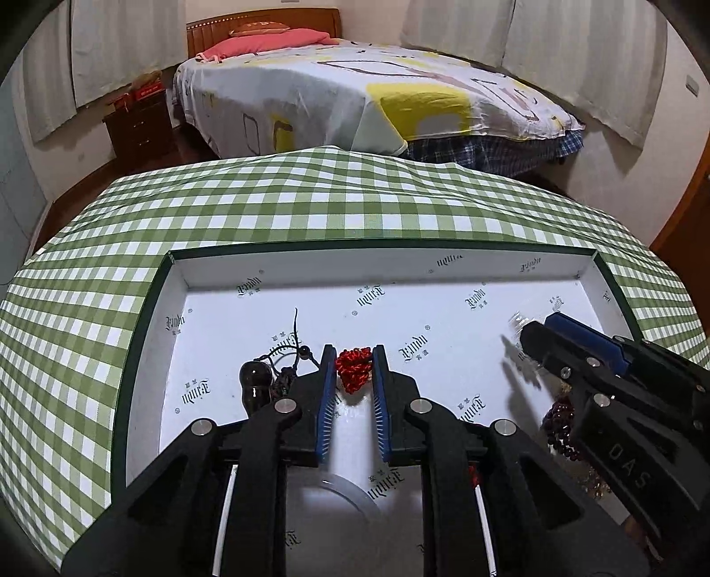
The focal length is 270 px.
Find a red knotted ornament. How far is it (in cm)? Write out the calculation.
Location: (354, 369)
Edges: (352, 348), (356, 391)
Size in the image = sqrt((356 - 352)^2 + (391 - 348)^2) = 43 px
Real size: about 2.0 cm
Depth = focal length * real size / size in the image = 270 * 2.0 / 43 = 12.6 cm
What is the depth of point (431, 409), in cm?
7.5
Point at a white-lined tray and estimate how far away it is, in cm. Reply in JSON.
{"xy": [444, 271], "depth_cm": 16.7}
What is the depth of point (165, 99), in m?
1.09
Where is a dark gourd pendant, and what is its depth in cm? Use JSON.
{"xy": [254, 385], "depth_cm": 11.4}
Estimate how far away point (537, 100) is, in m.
0.75
